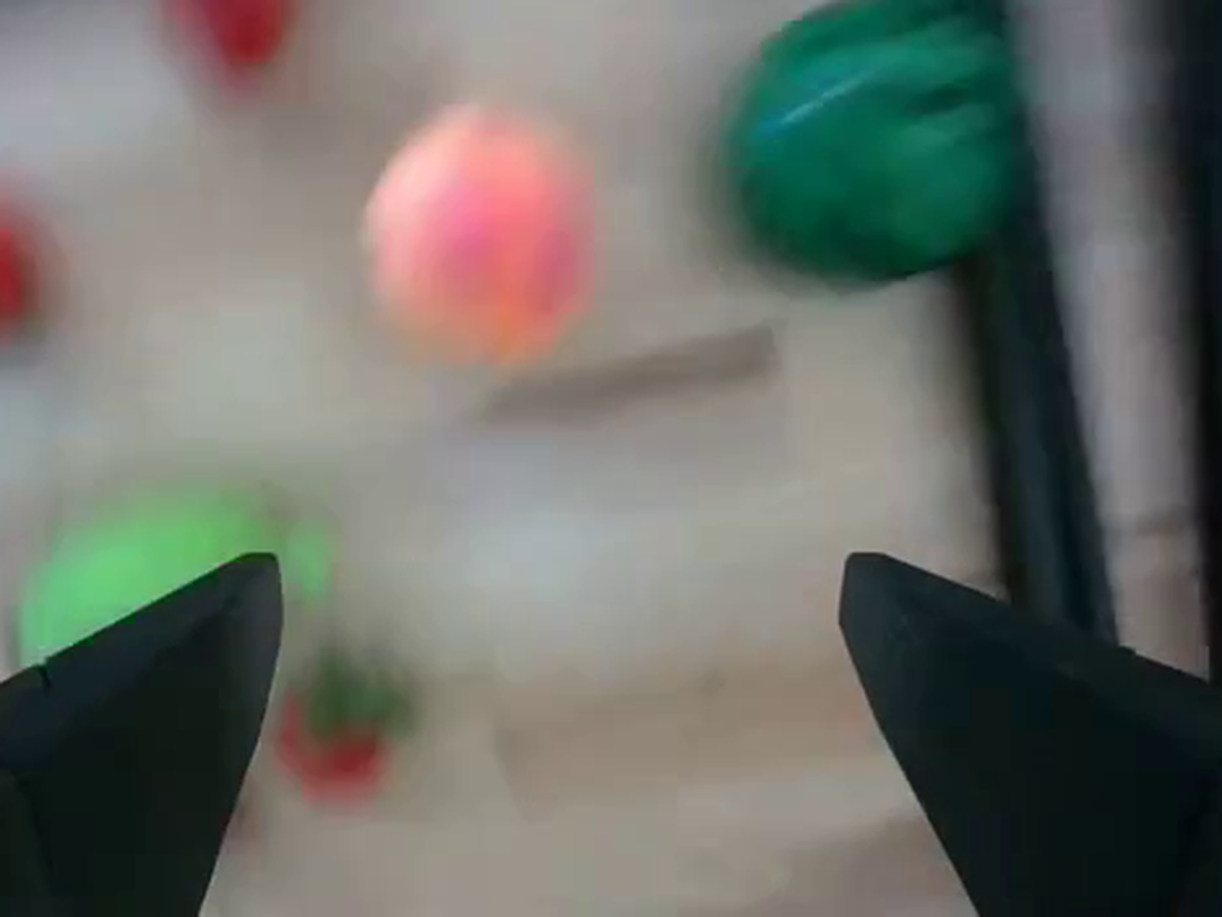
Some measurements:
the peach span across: 2.1 in.
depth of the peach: 7.3 in.
